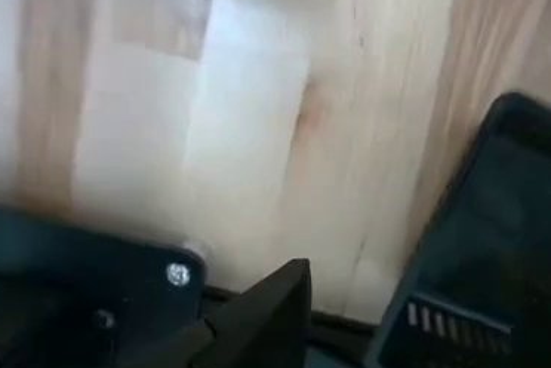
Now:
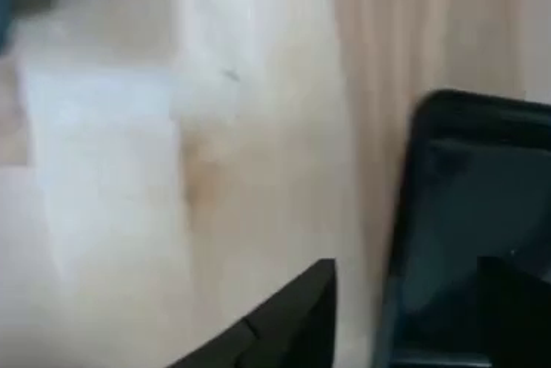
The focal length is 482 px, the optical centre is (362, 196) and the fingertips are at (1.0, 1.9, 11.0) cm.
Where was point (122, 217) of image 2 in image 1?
[247, 123]
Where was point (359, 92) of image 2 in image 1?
[447, 83]
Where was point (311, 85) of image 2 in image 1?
[415, 66]
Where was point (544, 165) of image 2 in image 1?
out of view
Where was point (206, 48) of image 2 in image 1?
[349, 17]
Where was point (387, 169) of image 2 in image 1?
[448, 148]
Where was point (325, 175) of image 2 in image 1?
[402, 140]
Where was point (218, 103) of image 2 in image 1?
[344, 60]
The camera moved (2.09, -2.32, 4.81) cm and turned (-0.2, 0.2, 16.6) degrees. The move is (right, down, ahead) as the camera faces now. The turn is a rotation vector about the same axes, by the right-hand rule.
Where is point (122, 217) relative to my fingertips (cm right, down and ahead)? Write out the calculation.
In image 1: (247, 123)
Lens distortion: small
With the camera's turn undone = (247, 123) rotated by (0.2, -0.2, -16.6) degrees = (229, 157)
Shift in x = 229 − 122 = 107 px
Pixels from centre = 229 − 362 = -133 px
Depth = (focal length × move right − pixels from centre × move ahead) / shift = (482 × 2.09 − (-133) × 4.81) / 107 = (1007.38 − (-639.73)) / 107 = 1647.11 / 107 = 15.4 cm
Right of the camera = (x − centre x) × depth / focal length = (122 − 362) × 15.4 / 482 = -7.7 cm
Down from the camera = (y − centre y) × depth / focal length = (217 − 196) × 15.4 / 482 = 0.7 cm
Offset = (right, down, depth) − fingertips = (-7.7, 0.7, 15.4) − (1.0, 1.9, 11.0) = (-8.7, -1.2, 4.4) cm
Would the fingertips close on that exact spot? no
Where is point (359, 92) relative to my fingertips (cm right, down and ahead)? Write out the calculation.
In image 1: (447, 83)
Lens distortion: small
With the camera's turn undone = (447, 83) rotated by (0.2, -0.2, -16.6) degrees = (409, 62)
Shift in x = 409 − 359 = 50 px
Pixels from centre = 409 − 362 = 47 px
Depth = (focal length × move right − pixels from centre × move ahead) / shift = (482 × 2.09 − 47 × 4.81) / 50 = (1007.38 − 226.07) / 50 = 781.31 / 50 = 15.6 cm
Right of the camera = (x − centre x) × depth / focal length = (359 − 362) × 15.6 / 482 = -0.1 cm
Down from the camera = (y − centre y) × depth / focal length = (92 − 196) × 15.6 / 482 = -3.4 cm
Offset = (right, down, depth) − fingertips = (-0.1, -3.4, 15.6) − (1.0, 1.9, 11.0) = (-1.1, -5.3, 4.6) cm
Would the fingertips close on that exact spot? no
